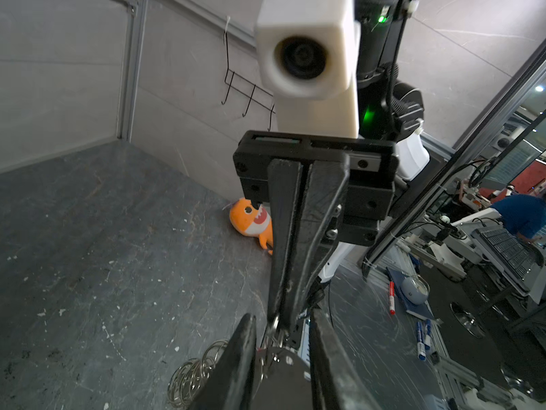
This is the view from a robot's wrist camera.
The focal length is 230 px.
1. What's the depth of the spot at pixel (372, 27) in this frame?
~15.0 cm
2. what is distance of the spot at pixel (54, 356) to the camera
~37.9 cm
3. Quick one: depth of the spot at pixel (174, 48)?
~71.9 cm
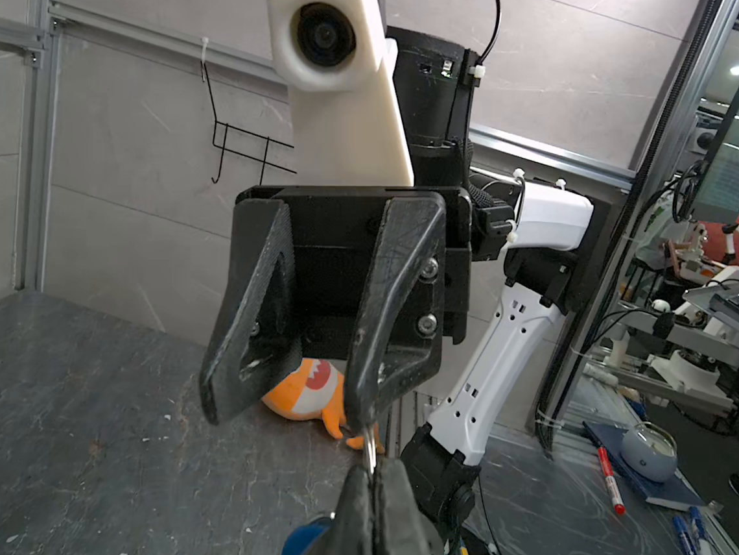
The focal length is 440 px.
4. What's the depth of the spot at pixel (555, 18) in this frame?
~65.1 cm
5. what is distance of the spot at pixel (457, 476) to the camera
~49.2 cm
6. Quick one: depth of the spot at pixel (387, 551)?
~7.4 cm
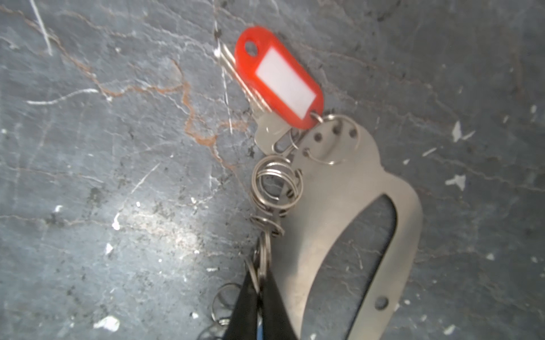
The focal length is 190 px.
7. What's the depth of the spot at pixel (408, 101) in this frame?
~9.7 cm
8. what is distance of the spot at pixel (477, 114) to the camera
~9.9 cm
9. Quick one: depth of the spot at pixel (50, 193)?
~9.4 cm
